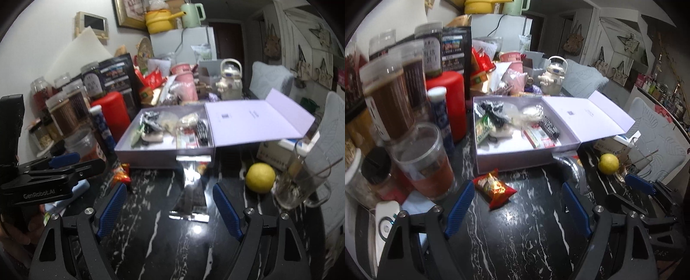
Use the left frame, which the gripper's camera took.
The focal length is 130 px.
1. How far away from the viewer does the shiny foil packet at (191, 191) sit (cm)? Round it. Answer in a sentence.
The z-distance from the camera to the shiny foil packet at (191, 191) is 20 centimeters.
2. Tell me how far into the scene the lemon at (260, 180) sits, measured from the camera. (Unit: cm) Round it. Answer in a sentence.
Looking through the camera, the lemon at (260, 180) is about 18 centimeters away.
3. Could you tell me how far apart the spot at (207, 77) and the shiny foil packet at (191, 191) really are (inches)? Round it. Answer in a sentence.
Between the spot at (207, 77) and the shiny foil packet at (191, 191), the distance is 22 inches.
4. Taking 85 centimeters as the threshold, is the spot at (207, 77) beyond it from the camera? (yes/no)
No
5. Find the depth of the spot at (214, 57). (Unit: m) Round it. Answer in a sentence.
The spot at (214, 57) sits 0.80 meters from the camera.
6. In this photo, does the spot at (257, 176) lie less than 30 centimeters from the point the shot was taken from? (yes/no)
Yes
